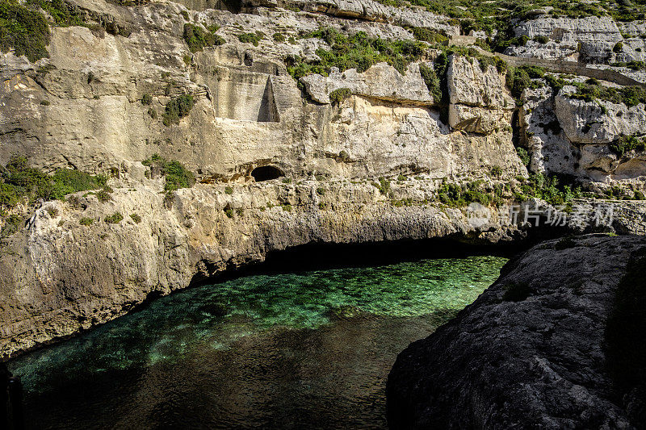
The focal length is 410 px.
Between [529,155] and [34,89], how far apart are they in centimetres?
2720

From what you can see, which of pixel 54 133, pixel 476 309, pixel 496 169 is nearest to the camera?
pixel 476 309

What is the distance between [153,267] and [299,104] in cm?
1060

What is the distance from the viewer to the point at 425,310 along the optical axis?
15969 mm

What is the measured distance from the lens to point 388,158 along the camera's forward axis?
22672mm

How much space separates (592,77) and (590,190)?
9171mm

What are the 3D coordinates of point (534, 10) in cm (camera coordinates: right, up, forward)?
(1721, 1665, 3291)

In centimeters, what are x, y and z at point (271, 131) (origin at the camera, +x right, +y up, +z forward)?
(-250, 410, 1980)

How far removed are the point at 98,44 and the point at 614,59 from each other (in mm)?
34821

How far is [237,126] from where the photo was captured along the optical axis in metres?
19.0

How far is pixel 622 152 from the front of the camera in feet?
83.1

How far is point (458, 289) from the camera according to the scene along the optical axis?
60.7 ft

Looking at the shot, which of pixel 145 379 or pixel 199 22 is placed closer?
pixel 145 379

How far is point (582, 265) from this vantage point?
8477 mm

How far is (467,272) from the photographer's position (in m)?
21.4

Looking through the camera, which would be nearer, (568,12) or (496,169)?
(496,169)

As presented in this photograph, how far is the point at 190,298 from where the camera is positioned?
55.8ft

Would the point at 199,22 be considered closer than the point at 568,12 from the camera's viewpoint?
Yes

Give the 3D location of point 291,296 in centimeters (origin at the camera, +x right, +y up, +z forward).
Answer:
(-135, -354, 1759)

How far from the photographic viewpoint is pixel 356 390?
34.8 feet

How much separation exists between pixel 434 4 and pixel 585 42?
12.0m

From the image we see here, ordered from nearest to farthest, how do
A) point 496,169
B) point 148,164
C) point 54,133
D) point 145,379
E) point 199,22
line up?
point 145,379
point 54,133
point 148,164
point 199,22
point 496,169

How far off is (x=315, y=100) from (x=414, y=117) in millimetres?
6519
